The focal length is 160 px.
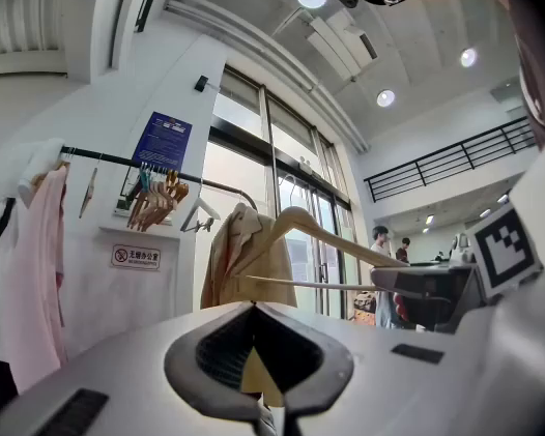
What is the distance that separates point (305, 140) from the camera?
336.2cm

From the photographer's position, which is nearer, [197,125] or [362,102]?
[197,125]

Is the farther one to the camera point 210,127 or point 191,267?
point 210,127

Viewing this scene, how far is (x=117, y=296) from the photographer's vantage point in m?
0.478

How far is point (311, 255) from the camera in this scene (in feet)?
7.132

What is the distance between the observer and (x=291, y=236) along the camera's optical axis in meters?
1.970

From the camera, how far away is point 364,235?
3.383 m

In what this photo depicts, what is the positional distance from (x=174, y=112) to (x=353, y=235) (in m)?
3.876

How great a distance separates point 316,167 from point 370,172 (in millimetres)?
2461

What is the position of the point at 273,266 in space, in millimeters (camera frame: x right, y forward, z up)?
(3, 472, -151)

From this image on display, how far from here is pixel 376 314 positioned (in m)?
1.763

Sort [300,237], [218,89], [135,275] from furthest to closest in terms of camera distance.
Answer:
1. [300,237]
2. [218,89]
3. [135,275]

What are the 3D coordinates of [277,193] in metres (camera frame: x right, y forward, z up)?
(0.058, 1.860, 0.297)

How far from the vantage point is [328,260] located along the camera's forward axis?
8.017 feet

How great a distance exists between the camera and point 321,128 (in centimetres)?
394.0

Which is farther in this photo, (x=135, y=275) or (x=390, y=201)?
(x=390, y=201)

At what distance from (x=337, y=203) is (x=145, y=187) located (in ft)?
11.276

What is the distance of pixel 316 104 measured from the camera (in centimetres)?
343.2

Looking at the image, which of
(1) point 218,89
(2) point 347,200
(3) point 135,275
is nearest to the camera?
(3) point 135,275

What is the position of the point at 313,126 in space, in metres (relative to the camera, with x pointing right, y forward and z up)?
(1.126, 3.853, 2.420)

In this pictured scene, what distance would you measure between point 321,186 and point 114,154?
9.142 feet

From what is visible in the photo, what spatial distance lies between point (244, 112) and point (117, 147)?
2.108m

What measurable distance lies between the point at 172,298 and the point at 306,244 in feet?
5.861
